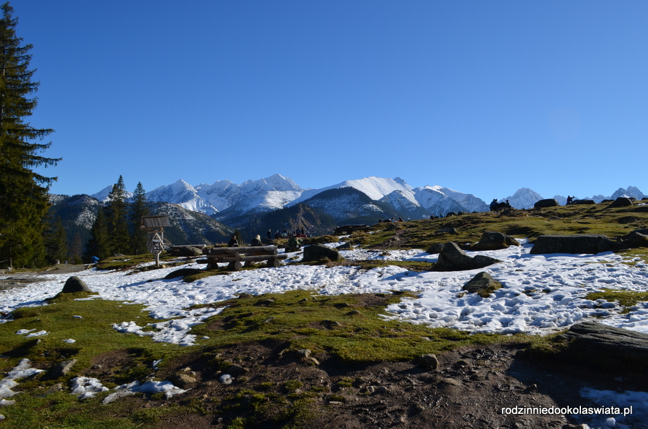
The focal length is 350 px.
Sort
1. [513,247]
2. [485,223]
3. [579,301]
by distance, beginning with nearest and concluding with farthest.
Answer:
[579,301]
[513,247]
[485,223]

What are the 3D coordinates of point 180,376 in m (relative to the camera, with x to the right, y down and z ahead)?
(-2.91, 3.29, 7.01)

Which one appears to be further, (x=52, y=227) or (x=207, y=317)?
(x=52, y=227)

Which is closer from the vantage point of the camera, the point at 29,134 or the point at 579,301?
the point at 579,301

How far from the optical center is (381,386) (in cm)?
632

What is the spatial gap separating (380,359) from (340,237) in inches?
1470

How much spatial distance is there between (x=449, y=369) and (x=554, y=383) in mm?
1754

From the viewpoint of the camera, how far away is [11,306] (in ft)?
57.6

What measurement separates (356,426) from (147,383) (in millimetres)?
4460

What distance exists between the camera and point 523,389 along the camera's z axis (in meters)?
6.01

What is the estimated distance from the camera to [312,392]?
622 cm

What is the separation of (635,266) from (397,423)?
14656 millimetres

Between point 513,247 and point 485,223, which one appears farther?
point 485,223

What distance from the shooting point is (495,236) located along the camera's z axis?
24844mm

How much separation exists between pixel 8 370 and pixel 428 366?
9538 millimetres

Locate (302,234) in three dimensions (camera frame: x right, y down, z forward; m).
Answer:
(-3.42, 3.17, 54.38)

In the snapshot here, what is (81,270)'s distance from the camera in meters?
35.9

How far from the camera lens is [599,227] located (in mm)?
29453

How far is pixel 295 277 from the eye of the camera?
67.1 feet

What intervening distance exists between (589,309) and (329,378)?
27.0 feet

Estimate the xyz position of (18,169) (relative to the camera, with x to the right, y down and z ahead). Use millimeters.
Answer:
(-22187, -3265, 25203)

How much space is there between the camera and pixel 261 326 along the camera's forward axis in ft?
34.4

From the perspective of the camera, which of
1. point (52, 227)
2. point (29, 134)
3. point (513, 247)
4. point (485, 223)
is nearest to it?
point (513, 247)
